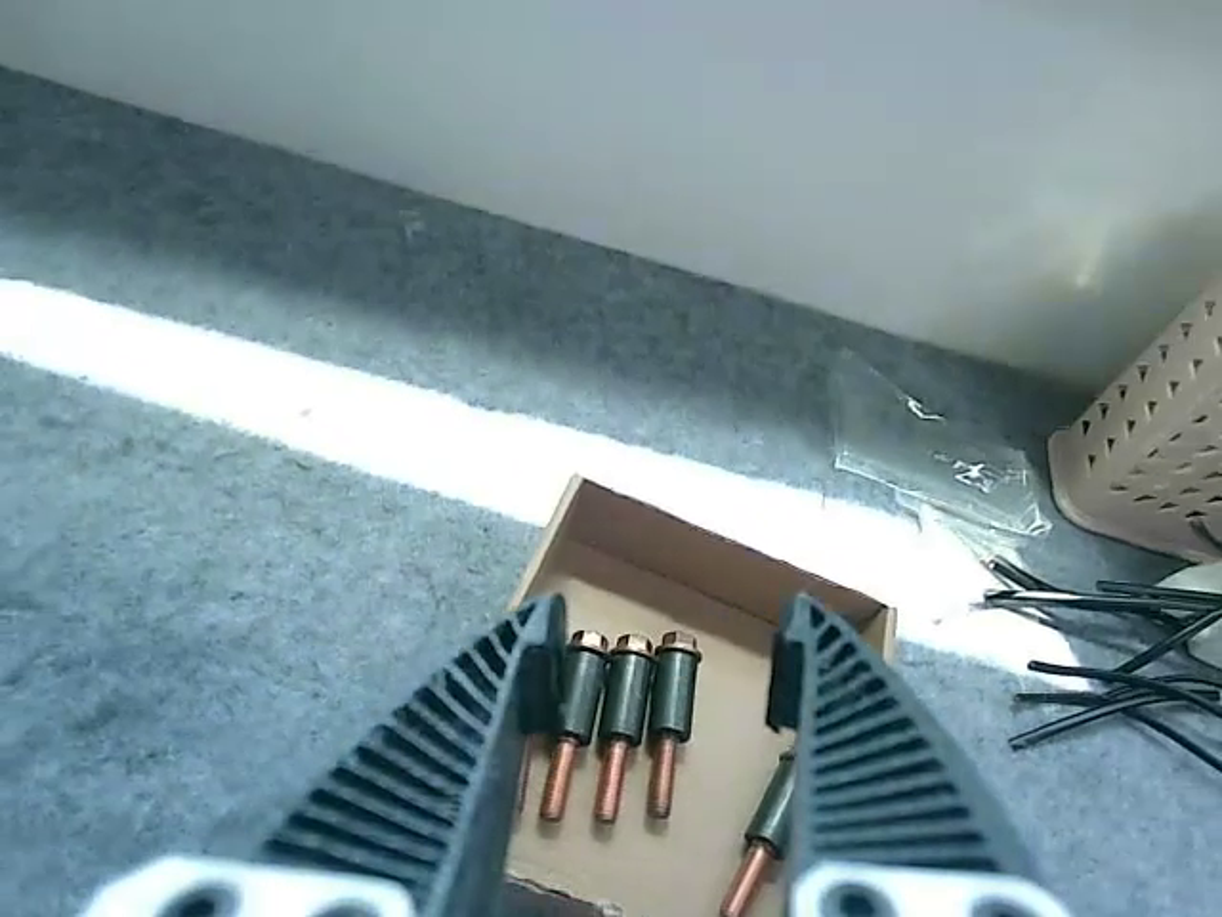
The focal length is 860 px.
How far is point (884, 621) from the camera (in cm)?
36.5
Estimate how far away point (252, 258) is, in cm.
45.1
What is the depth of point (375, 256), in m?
0.474
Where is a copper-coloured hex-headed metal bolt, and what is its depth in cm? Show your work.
Pixel: (673, 705)
Endpoints: (660, 819), (680, 631)
Size in pixels = √((680 - 660)² + (819 - 631)²) = 189 px
Real size ≈ 7.4 cm
Depth = focal length × real size / size in pixels = 860 × 7.4 / 189 = 33.7 cm
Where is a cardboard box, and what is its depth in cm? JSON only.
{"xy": [634, 568], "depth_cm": 40.3}
